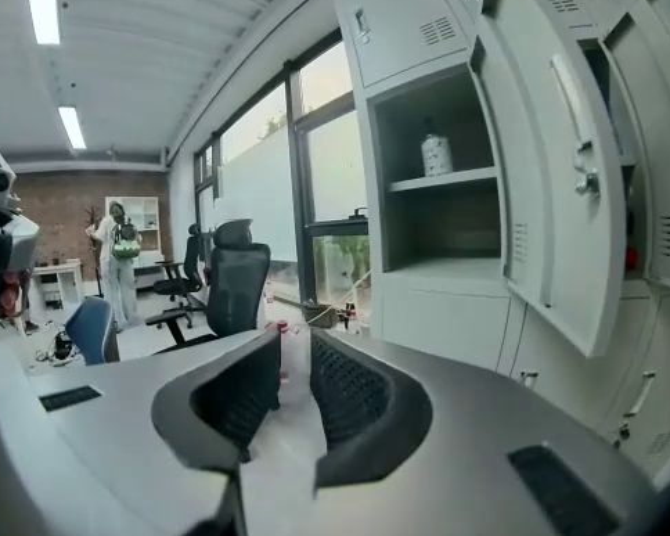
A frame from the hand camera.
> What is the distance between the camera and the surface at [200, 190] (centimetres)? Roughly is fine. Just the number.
286
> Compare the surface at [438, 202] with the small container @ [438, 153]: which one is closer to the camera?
small container @ [438, 153]
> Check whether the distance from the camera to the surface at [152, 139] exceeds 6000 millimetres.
nope
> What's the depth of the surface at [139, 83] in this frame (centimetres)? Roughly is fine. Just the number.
110
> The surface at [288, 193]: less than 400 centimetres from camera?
yep
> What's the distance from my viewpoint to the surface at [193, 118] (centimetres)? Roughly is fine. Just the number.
194
